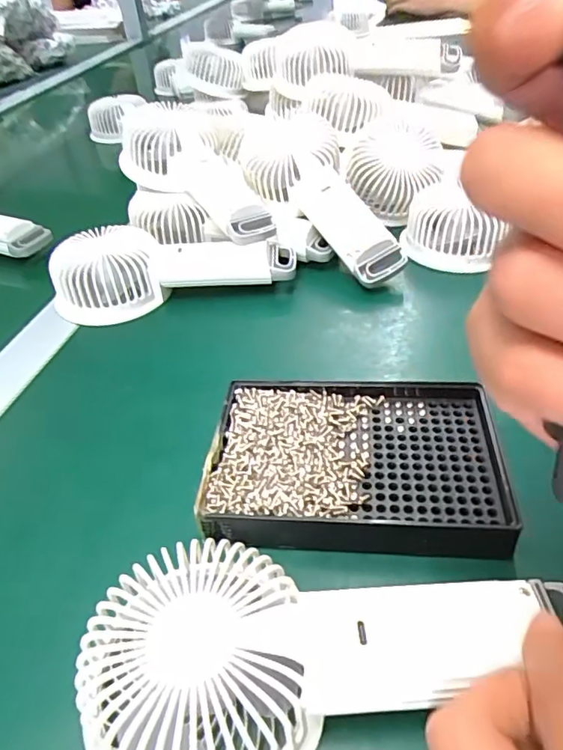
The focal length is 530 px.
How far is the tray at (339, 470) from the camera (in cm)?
26.4
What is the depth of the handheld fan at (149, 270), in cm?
40.5
